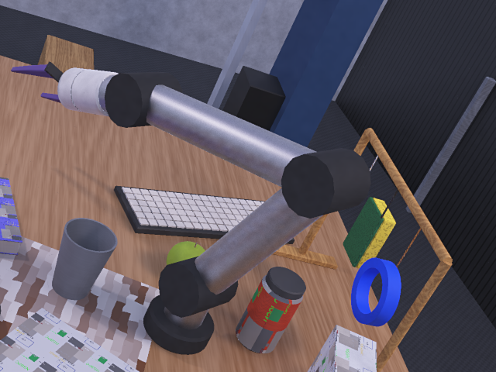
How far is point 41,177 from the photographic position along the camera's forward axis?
5.010ft

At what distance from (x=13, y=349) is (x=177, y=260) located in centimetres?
34.1

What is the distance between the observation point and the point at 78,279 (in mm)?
1255

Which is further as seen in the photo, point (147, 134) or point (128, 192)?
point (147, 134)

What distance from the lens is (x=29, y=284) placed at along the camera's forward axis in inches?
49.98

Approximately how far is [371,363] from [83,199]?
26.48 inches

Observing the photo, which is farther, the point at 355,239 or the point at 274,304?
the point at 355,239

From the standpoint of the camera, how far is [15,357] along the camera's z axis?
44.66 inches

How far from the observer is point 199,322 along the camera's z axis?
1.28 m

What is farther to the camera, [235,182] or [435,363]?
[435,363]

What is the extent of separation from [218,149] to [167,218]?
40.6 cm

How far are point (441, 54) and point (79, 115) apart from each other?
303.4 centimetres

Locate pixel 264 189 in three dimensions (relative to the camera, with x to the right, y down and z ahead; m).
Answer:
(0.037, 0.008, 1.856)

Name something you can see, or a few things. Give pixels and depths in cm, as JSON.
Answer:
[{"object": "keyboard", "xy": [183, 212], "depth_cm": 159.6}, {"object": "jar", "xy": [270, 310], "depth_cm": 131.3}]

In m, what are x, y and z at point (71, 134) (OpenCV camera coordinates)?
(-0.360, -0.105, 1.705)

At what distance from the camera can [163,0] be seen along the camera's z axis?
4623 millimetres

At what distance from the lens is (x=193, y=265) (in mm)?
1236

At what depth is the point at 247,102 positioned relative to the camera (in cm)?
297.9
